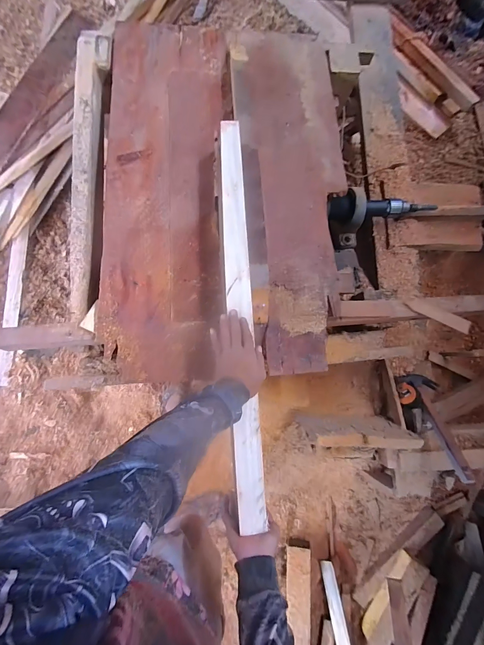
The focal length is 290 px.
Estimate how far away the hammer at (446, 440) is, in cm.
83.4
